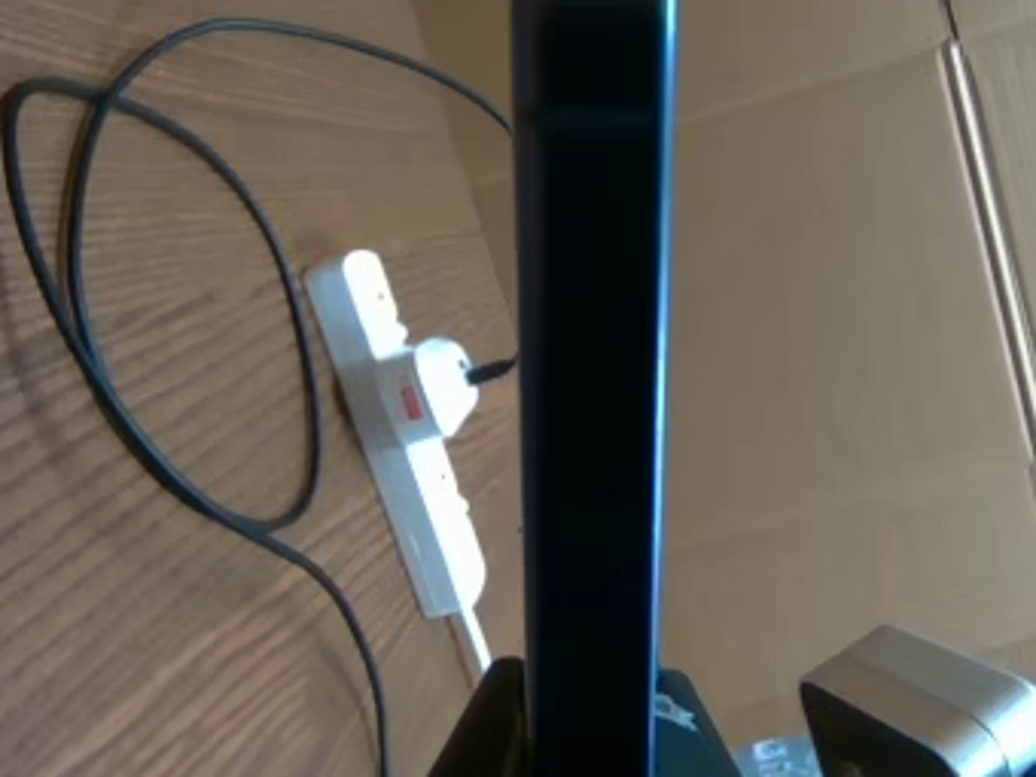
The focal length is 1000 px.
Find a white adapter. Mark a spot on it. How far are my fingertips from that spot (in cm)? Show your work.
Where the fingertips would meet: at (595, 711), depth ≈ 9.5 cm
White adapter: at (403, 385), depth ≈ 50.9 cm
Ahead = object depth - fingertip depth = 50.9 - 9.5 = 41.4 cm
Right of the fingertips ≈ -10.2 cm
Down from the fingertips ≈ -2.1 cm
Distance = √(ahead² + right² + down²) = √(41.4² + (-10.2)² + (-2.1)²) = 42.7 cm
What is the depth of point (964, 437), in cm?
90.7
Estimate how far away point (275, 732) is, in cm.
38.6
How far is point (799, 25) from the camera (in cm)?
85.2
